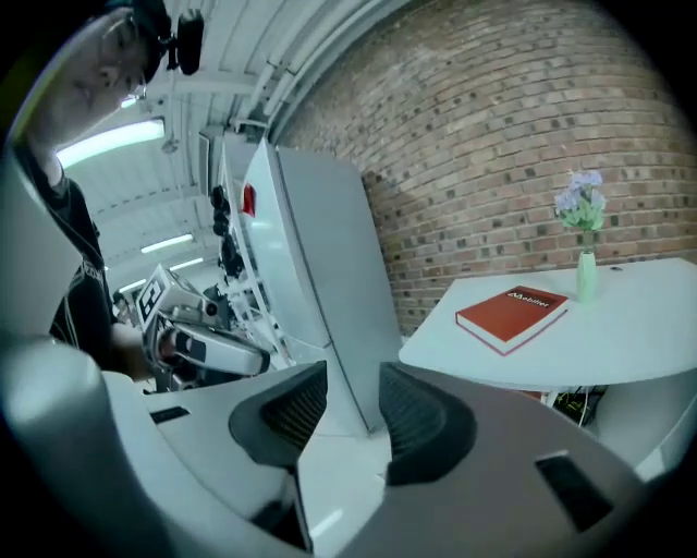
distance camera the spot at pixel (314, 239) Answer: Approximately 63.6cm
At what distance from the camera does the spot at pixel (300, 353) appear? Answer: Approximately 82.1cm
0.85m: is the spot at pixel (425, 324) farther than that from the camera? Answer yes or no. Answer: No
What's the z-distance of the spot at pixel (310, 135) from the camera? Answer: Approximately 112.5cm
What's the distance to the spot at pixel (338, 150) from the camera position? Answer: Approximately 100.9cm
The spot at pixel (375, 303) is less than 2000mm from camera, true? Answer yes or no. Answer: Yes
